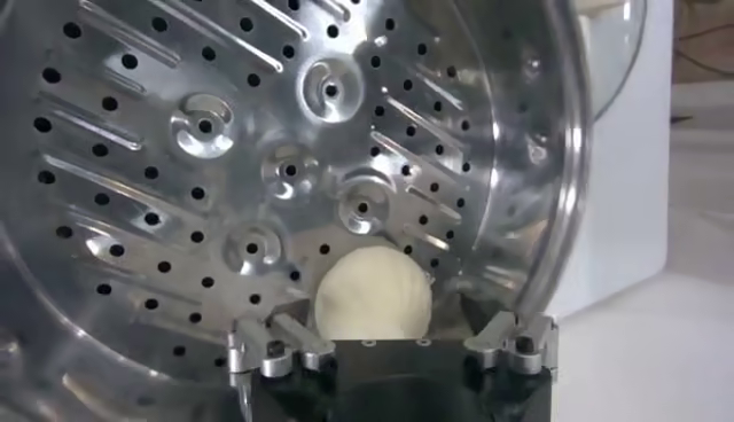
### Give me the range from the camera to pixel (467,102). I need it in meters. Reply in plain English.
From the viewpoint of this photo, pixel (467,102) is 0.247m away.

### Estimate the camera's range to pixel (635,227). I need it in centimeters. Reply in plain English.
Seen from the camera, pixel (635,227) lies at a depth of 54.4cm.

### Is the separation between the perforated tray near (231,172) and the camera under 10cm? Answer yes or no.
no

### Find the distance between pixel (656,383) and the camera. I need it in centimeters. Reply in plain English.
Measured from the camera, pixel (656,383) is 42.2cm away.

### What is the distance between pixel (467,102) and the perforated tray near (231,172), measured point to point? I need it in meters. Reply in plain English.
Measured point to point, pixel (467,102) and the perforated tray near (231,172) are 0.154m apart.

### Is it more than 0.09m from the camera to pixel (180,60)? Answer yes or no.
yes

